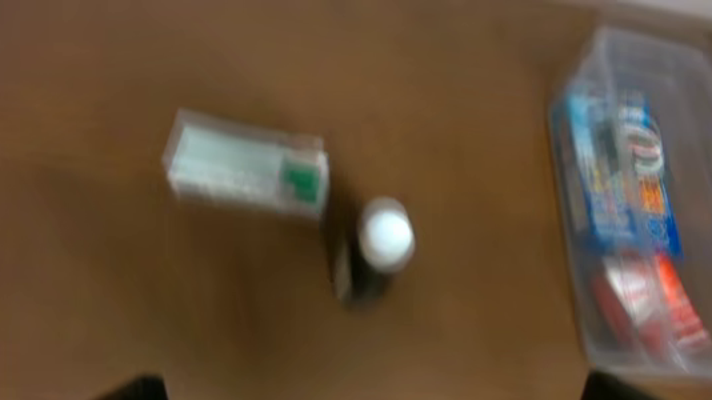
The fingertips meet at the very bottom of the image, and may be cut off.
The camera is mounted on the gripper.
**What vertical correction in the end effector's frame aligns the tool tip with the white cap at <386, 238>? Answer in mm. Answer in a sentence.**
The up/down move of the end effector in its own frame that lines it up with the white cap at <386, 238> is 43 mm down.

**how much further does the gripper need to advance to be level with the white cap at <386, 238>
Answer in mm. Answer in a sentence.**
The axial distance from the jaws to the white cap at <386, 238> is 168 mm.

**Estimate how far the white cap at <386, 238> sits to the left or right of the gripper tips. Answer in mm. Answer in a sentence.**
Measured sideways from the fingers, the position of the white cap at <386, 238> is 13 mm to the right.

